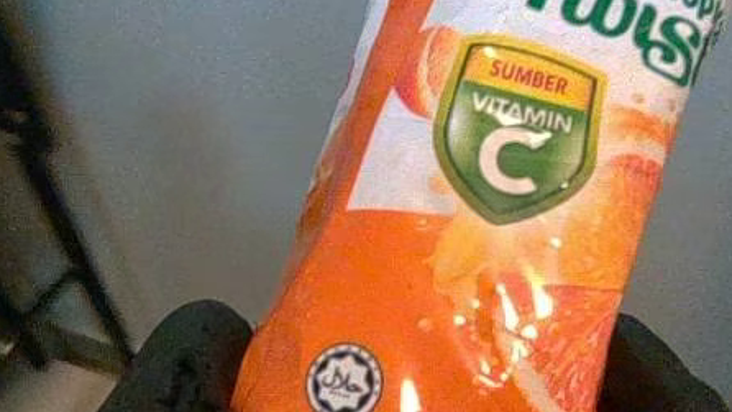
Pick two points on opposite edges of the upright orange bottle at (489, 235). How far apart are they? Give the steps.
True size: about 4.1 cm
Edge pixels: (307, 193), (630, 268)
Apparent size = sqrt((630 - 307)^2 + (268 - 193)^2) = 332 px
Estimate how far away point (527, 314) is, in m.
0.072
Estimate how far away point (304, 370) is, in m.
0.073
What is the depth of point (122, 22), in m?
0.571
